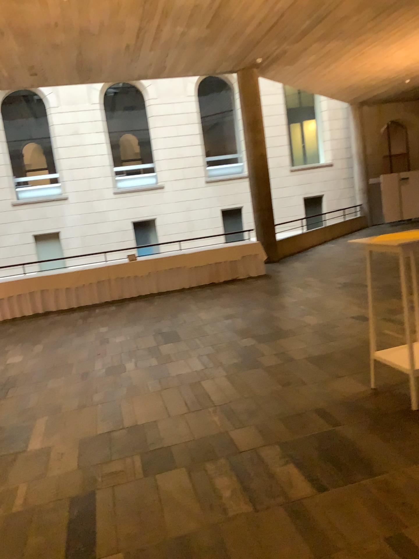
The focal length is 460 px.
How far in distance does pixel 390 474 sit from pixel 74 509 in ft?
5.75

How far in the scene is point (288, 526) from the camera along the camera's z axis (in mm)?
2217

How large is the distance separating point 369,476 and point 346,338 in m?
2.34

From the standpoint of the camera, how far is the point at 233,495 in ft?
8.22

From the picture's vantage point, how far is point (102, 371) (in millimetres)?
4871

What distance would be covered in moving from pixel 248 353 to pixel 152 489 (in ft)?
7.44

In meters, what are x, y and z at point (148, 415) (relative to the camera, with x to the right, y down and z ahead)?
(-0.47, 1.12, 3.66)

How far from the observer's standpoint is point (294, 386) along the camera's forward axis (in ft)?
12.5

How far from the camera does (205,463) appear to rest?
113 inches

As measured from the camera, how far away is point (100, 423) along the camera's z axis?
11.9ft

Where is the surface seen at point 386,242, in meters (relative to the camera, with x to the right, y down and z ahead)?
(1.25, -0.22, 3.26)

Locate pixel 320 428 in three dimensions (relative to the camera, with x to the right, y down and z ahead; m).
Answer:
(0.75, 1.03, 3.09)

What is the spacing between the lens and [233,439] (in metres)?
3.11

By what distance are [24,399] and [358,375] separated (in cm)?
303

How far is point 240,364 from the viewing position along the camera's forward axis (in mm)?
4504

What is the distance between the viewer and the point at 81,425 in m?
3.63
